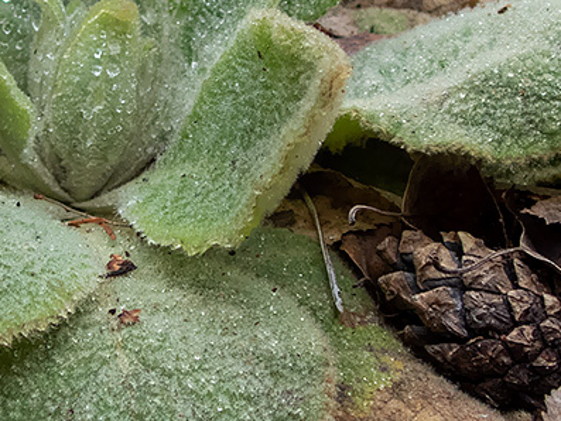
how long is the central leaf bud at (x=93, y=93) actually, not in the image The span of the central leaf bud at (x=93, y=93) along its longest direction is 1.5 in.
dist the central leaf bud at (x=93, y=93) to the pine cone at (x=482, y=317)? The distance from the central leaf bud at (x=93, y=93) to the pine cone at (x=482, y=317) is 3.3 in.
What's the minimum gripper opening that fits around the central leaf bud at (x=93, y=93)? Measured across, the central leaf bud at (x=93, y=93) comes to 1.0 in.
Compute the depth of the central leaf bud at (x=93, y=93) in camera coordinates. In camera coordinates, the central leaf bud at (x=93, y=93) has a depth of 8.9 in.
